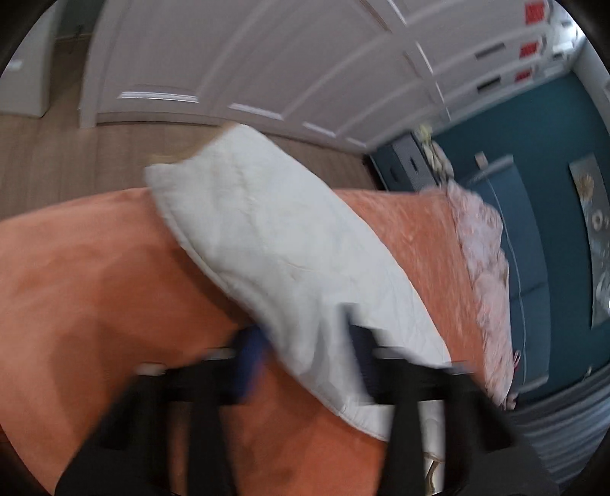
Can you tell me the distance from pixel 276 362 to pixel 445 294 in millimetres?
474

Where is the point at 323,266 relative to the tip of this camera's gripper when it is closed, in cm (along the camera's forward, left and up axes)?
(0.7, -1.1, 2.4)

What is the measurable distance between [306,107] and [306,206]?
0.91 meters

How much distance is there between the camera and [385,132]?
4.417 ft

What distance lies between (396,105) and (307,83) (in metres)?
0.60

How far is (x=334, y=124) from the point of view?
107.6 cm

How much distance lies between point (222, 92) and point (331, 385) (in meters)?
0.81

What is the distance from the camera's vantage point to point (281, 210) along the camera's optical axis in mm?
131

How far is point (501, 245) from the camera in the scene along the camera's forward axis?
3.864ft

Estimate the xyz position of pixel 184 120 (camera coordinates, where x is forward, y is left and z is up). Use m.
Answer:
(0.613, 0.394, 0.418)

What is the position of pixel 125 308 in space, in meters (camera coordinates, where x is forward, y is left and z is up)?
(0.075, 0.075, -0.025)

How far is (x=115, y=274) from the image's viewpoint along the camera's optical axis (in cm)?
7.6

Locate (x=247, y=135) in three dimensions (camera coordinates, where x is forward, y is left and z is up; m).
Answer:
(0.134, 0.036, 0.072)

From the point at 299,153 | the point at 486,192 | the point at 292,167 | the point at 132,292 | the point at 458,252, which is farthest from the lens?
the point at 486,192

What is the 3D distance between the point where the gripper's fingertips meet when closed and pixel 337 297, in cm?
2.1

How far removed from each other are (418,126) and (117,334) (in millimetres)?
1816

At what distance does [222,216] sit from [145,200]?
0.04 metres

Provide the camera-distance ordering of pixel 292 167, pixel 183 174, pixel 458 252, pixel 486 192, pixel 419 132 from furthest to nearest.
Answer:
pixel 419 132
pixel 486 192
pixel 458 252
pixel 292 167
pixel 183 174

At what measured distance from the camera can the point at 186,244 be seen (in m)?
0.10

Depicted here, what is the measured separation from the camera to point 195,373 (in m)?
0.06

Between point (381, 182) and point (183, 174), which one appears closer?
point (183, 174)

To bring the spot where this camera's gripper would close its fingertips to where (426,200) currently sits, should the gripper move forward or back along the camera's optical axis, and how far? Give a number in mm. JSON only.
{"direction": "forward", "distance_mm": 481}

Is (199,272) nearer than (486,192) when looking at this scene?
Yes

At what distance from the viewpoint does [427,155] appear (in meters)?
1.33

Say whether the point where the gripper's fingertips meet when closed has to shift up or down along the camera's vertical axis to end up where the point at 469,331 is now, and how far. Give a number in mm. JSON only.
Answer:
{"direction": "down", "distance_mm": 265}

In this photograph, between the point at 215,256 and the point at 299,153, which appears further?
the point at 299,153

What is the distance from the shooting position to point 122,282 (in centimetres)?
7.7
